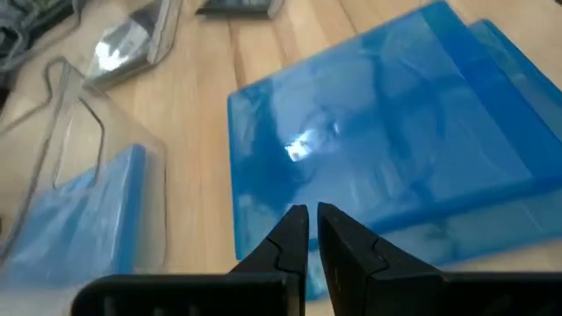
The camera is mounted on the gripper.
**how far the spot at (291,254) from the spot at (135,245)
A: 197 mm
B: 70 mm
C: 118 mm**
A

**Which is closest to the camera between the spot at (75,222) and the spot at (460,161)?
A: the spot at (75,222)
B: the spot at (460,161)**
B

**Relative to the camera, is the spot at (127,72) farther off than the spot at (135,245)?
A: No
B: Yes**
B

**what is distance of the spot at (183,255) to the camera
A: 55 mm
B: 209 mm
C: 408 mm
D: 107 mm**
B

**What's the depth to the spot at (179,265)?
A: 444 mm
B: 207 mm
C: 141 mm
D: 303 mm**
B

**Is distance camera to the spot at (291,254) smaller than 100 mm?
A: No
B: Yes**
B

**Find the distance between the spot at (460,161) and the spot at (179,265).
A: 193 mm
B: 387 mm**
A

